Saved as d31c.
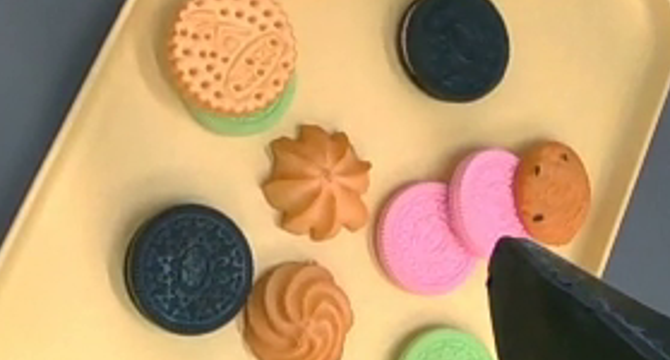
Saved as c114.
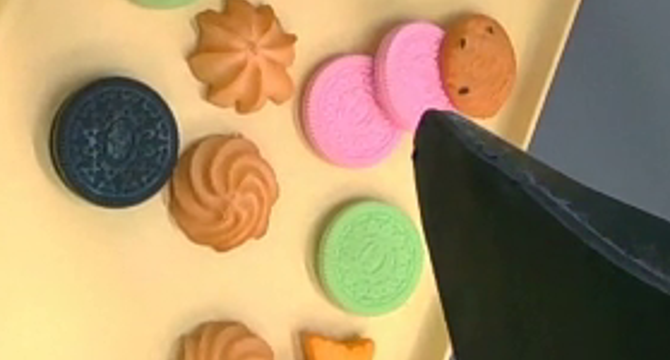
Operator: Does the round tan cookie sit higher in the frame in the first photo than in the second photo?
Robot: No.
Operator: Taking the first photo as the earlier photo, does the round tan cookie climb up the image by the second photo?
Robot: Yes.
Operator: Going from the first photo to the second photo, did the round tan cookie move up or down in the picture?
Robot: Up.
